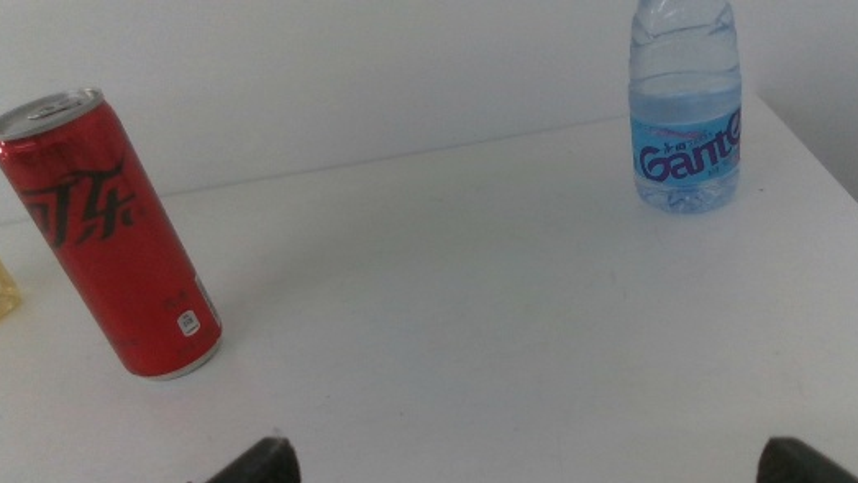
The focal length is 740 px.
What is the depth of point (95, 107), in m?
0.35
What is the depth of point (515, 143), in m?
0.61
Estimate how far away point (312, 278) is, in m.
0.48
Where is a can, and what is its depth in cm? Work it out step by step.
Position in the image: (110, 230)
Edges: (36, 100), (182, 374)
Span in the image = √((182 − 36)² + (374 − 100)²) = 310 px
Physical span ≈ 15.5 cm
Distance = focal length × physical span / span in the image = 740 × 15.5 / 310 = 37.0 cm
